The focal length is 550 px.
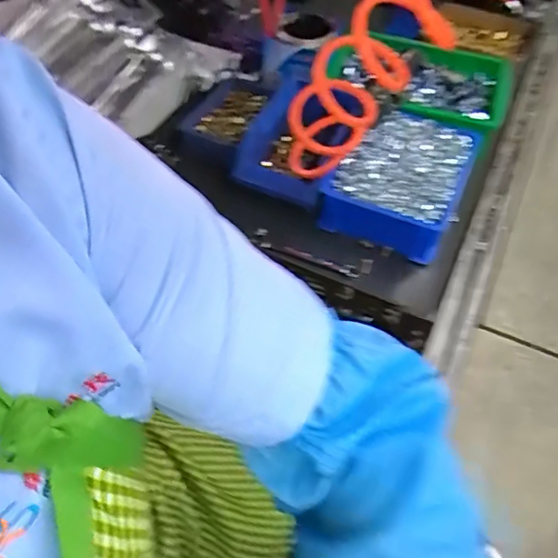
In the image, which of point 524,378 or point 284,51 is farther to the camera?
point 284,51

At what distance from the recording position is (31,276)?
193 mm

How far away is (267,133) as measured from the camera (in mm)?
738

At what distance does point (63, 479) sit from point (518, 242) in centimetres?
62.3

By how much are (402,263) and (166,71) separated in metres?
0.491

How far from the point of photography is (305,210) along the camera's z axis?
2.220ft

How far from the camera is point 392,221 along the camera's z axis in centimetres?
62.2

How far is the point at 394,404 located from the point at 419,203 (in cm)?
37.6

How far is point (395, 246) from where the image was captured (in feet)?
2.128

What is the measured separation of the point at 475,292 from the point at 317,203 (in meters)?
0.211

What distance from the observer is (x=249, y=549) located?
597 mm

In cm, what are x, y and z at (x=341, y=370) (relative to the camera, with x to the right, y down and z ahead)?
(3.2, 4.7, 28.2)

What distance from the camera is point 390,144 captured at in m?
0.667

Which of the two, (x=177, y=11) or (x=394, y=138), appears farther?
(x=177, y=11)

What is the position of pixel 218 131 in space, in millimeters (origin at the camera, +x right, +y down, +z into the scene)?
(-84, -205, 762)

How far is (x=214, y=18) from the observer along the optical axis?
96.0 cm

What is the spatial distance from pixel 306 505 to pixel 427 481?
6.2cm

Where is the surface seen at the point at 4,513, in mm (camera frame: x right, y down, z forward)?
(-101, 86, 201)

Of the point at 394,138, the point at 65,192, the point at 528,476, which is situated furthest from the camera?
the point at 394,138

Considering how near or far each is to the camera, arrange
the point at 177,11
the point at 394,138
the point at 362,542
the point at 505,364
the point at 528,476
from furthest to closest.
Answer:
the point at 177,11
the point at 394,138
the point at 505,364
the point at 528,476
the point at 362,542

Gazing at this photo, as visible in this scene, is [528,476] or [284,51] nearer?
[528,476]

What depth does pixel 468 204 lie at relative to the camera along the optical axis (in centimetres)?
71.2

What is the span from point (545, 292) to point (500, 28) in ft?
1.851
